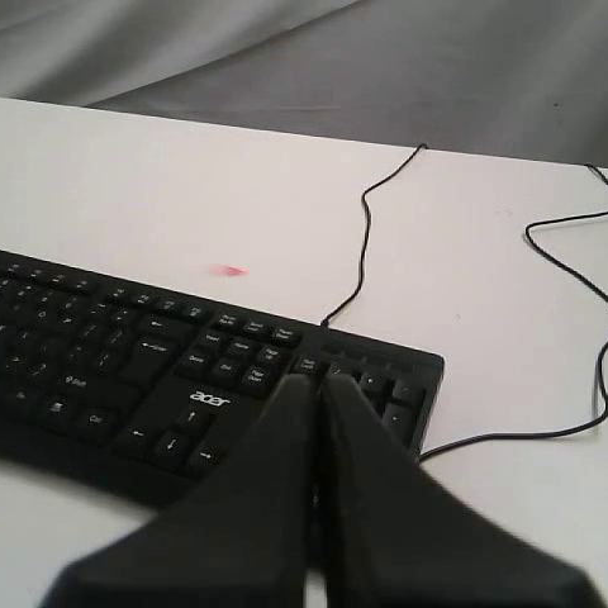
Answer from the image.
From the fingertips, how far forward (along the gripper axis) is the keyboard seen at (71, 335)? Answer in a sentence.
The along-axis distance from the fingertips to the keyboard seen at (71, 335) works out to 24.1 cm.
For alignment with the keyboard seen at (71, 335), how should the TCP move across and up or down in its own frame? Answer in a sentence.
To center the keyboard seen at (71, 335) on the tool axis, the gripper moves 14.1 cm to the left and 9.0 cm down.
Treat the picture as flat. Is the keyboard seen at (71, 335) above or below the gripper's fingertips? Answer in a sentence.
The keyboard seen at (71, 335) appears above the gripper's fingertips in the picture.
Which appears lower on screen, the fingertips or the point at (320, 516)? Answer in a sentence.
The point at (320, 516) is lower in the image.
